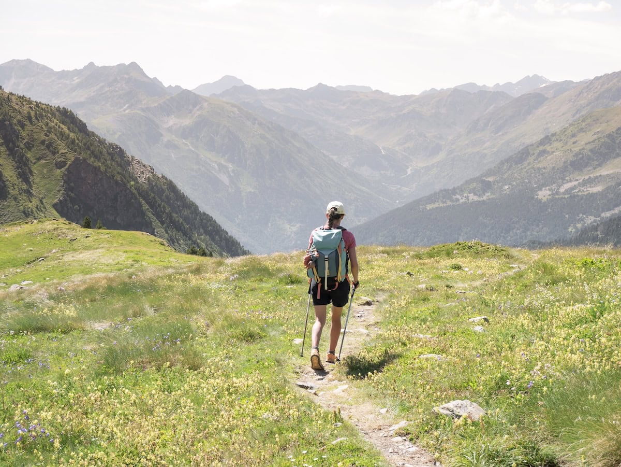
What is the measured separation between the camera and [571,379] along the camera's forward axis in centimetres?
569

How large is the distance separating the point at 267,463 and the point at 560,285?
33.4ft

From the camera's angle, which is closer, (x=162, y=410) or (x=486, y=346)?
(x=162, y=410)

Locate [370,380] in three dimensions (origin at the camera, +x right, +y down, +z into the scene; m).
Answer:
(1.16, 2.81, 7.76)

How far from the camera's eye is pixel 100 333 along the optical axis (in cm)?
1087

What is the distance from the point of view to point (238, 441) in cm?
563

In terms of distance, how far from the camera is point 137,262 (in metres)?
31.6

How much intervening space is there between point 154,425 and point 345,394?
337 centimetres

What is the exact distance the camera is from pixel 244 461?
518cm

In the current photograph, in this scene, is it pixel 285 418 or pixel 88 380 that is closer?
pixel 285 418

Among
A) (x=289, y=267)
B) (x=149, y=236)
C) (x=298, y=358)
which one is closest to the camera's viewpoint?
(x=298, y=358)

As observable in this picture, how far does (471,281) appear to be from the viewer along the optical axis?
18.2 meters

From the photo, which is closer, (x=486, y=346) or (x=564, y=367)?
(x=564, y=367)

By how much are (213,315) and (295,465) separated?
8213 mm

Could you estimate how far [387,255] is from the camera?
29.1 meters

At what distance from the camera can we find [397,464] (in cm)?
517

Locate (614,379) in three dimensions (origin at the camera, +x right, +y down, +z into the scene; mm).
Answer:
(4026, 1926, 5348)

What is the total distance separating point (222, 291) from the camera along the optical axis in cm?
1772

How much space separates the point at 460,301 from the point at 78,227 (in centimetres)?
4994

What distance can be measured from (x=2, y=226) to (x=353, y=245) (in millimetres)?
61225

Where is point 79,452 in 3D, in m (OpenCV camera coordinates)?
(-3.14, 2.97, 5.50)

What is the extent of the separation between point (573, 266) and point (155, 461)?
13879 millimetres

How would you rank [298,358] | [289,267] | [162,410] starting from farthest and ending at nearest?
1. [289,267]
2. [298,358]
3. [162,410]
